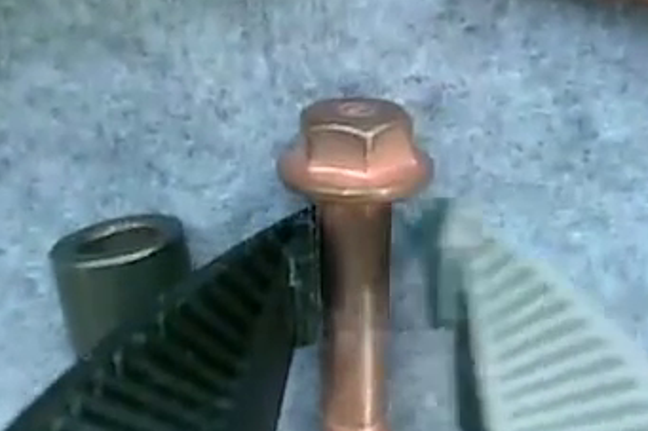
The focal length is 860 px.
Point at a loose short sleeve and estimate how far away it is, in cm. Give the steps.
Position in the image: (118, 270)
Edge pixels: (62, 300), (188, 254)
Size in pixels = √((188 − 62)² + (300 − 254)²) = 134 px
True size ≈ 1.7 cm
Distance = focal length × true size / size in pixels = 860 × 1.7 / 134 = 10.9 cm
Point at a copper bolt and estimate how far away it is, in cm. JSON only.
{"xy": [352, 162], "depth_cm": 10.1}
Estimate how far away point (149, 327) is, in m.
0.097
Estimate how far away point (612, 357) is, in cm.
9.2
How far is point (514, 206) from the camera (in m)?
0.119
